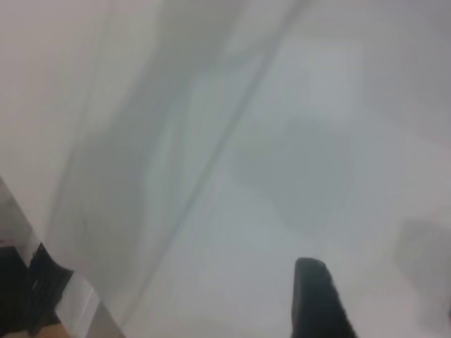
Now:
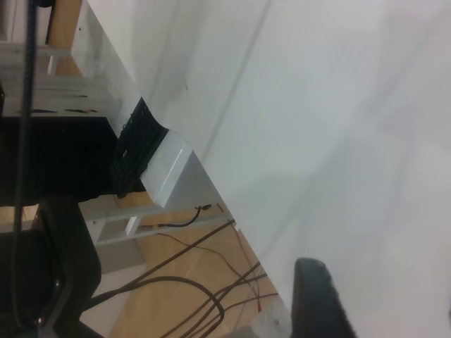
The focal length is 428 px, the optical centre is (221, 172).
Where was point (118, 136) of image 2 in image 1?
[27, 266]
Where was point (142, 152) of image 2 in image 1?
[55, 281]
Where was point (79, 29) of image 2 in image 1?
out of view
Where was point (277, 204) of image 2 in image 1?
out of view
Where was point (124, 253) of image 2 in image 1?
out of view
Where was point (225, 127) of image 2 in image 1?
[131, 266]
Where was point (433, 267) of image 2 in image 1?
out of view
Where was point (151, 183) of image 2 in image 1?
[67, 315]
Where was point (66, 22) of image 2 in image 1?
out of view
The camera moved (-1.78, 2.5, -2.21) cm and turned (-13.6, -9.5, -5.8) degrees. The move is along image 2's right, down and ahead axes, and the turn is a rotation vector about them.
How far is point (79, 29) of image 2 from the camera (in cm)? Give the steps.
Match in image 1: out of view, so can't triangulate
Depth ≈ 135.9 cm
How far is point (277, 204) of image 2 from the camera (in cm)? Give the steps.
Match in image 1: out of view, so can't triangulate
Depth ≈ 31.1 cm
